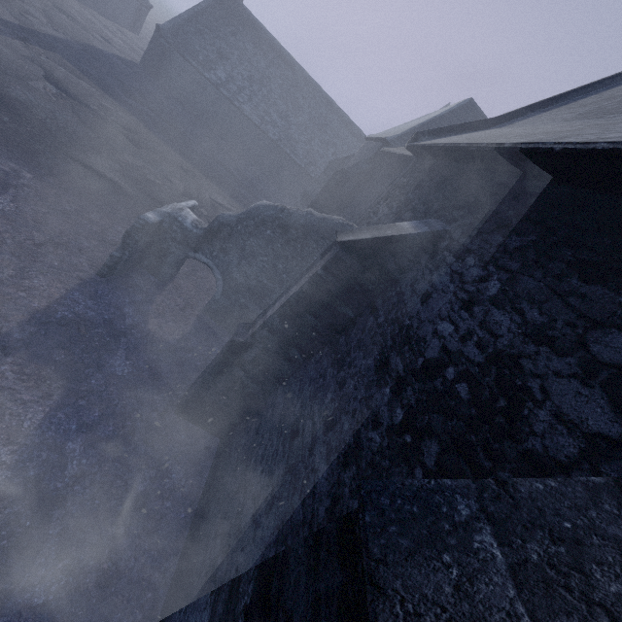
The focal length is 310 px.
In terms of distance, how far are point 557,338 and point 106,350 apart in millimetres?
7115

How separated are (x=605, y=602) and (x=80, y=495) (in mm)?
5740

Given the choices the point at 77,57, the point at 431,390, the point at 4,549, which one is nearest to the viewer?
the point at 431,390

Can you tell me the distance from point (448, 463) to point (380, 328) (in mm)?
2116

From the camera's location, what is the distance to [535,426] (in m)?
1.94

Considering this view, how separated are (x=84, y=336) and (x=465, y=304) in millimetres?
6722

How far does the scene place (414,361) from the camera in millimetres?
3223

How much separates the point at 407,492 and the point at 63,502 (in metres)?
5.25

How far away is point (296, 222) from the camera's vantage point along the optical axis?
779 cm

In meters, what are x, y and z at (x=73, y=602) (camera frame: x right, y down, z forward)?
(-2.84, 3.48, 3.72)

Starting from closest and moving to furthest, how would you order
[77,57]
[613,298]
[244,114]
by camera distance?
1. [613,298]
2. [77,57]
3. [244,114]

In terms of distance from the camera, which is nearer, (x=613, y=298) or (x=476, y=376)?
(x=613, y=298)

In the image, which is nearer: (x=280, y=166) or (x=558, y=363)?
(x=558, y=363)

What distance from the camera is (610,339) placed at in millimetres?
1908

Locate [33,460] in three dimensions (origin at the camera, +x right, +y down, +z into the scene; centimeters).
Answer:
(-388, 209, 435)

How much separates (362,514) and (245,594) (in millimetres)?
863

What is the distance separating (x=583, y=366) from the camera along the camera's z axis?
6.35 feet

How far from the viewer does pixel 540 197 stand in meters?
3.22

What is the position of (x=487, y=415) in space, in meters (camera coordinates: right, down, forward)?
(1.27, 0.75, 2.24)

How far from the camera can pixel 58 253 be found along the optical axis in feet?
23.2

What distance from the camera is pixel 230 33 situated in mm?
27328

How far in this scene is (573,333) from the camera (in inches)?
82.9

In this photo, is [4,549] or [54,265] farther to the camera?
[54,265]
